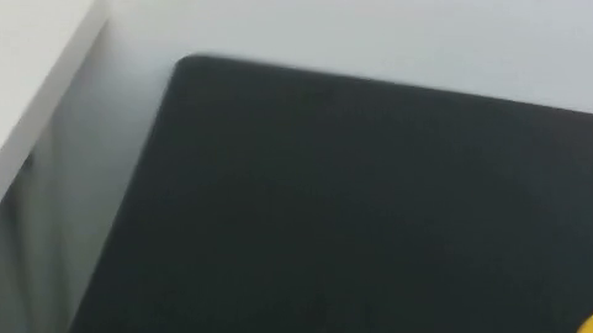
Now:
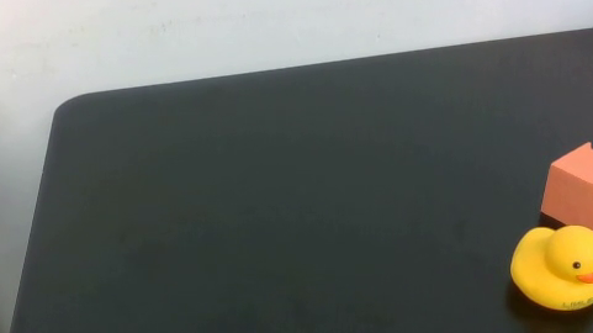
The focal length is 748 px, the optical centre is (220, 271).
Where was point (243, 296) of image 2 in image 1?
[318, 291]
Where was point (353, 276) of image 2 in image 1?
[424, 302]
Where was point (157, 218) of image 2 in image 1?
[253, 195]
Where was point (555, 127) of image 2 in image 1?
out of view
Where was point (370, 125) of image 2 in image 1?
[473, 163]
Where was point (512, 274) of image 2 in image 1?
out of view
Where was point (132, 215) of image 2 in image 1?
[231, 184]
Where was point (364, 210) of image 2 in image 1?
[449, 243]
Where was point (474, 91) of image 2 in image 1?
[580, 159]
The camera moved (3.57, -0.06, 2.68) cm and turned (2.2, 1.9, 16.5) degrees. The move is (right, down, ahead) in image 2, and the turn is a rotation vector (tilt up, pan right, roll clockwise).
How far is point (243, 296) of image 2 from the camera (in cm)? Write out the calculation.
Match in image 1: (318, 291)
Lens distortion: small
With the camera's turn undone = (318, 291) rotated by (-2.2, -1.9, -16.5) degrees = (299, 294)
Parallax in x = 299 - 243 = 56 px
Pixels from centre = 299 - 220 = 79 px
Depth = (focal length × move right - pixels from centre × move ahead) / parallax = (748 × 3.57 - 79 × 2.68) / 56 = (2670.36 - 211.72) / 56 = 2458.64 / 56 = 43.9 cm
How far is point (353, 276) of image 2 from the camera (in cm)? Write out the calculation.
Match in image 1: (424, 302)
Lens distortion: small
With the camera's turn undone = (424, 302) rotated by (-2.2, -1.9, -16.5) degrees = (403, 275)
Parallax in x = 403 - 353 = 50 px
Pixels from centre = 403 - 220 = 183 px
Depth = (focal length × move right - pixels from centre × move ahead) / parallax = (748 × 3.57 - 183 × 2.68) / 50 = (2670.36 - 490.44) / 50 = 2179.92 / 50 = 43.6 cm
